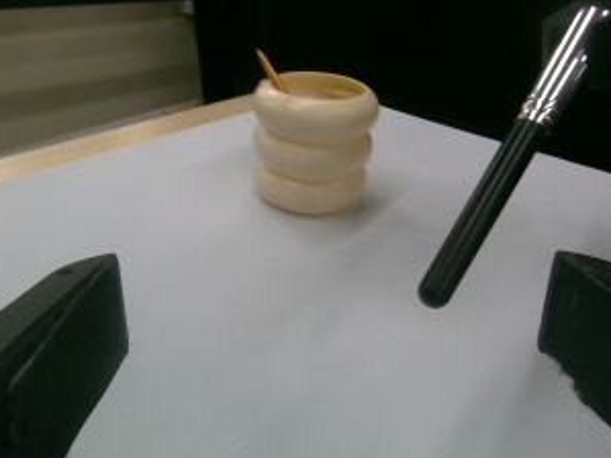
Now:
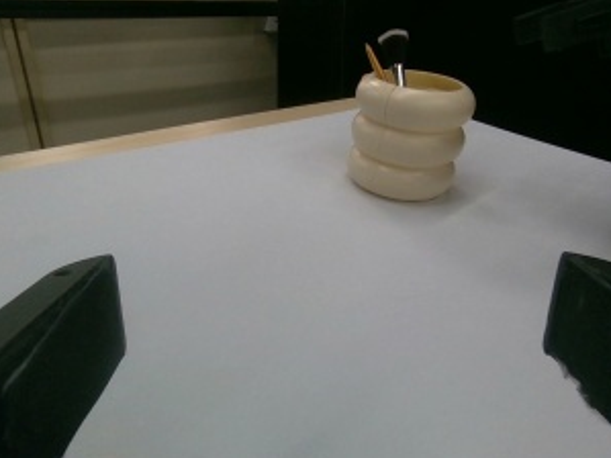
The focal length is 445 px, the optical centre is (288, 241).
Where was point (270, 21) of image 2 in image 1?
[188, 3]
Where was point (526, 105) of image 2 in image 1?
[447, 83]
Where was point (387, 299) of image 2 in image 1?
[291, 342]
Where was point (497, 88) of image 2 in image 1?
[419, 67]
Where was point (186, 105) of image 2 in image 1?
[105, 98]
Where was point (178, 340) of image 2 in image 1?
hidden
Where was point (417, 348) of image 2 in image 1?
[322, 401]
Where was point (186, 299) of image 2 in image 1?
hidden
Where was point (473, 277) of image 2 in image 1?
[384, 301]
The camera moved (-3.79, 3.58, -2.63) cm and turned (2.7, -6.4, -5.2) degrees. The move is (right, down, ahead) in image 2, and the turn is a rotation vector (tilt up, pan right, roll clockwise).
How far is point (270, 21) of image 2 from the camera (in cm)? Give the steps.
Match in image 1: (188, 3)
Lens distortion: small
Corrected for the turn = (188, 3) rotated by (-2.7, 6.4, 5.2) degrees = (261, 27)
Parallax in x = 261 − 270 = -9 px, too small to triangulate
Depth by eye ≈ 175.7 cm
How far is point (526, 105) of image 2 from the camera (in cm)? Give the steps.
Match in image 1: (447, 83)
Lens distortion: small
Corrected for the turn = (447, 83) rotated by (-2.7, 6.4, 5.2) degrees = (516, 117)
Parallax in y = 117 − 105 = 12 px
Pixels from centre = 117 − 241 = -124 px
Depth = (focal length × move down − pixels from centre × move ahead) / parallax = (445 × 3.58 − (-124) × (-2.63)) / 12 = (1593.1 − 326.12) / 12 = 1266.98 / 12 = 105.6 cm
